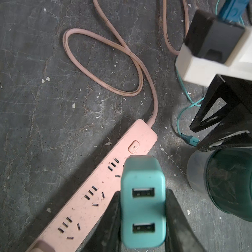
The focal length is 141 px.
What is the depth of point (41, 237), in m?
0.160
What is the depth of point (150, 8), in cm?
28.2
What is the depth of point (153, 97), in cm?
25.3
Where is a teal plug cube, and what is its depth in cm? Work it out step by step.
Pixel: (143, 204)
Opposite edges: (120, 202), (165, 201)
Apparent size = sqrt((165 - 120)**2 + (202 - 201)**2) = 45 px
Real size ~ 2.6 cm
Distance from the camera = focal length * real size / apparent size = 141 * 2.6 / 45 = 8.1 cm
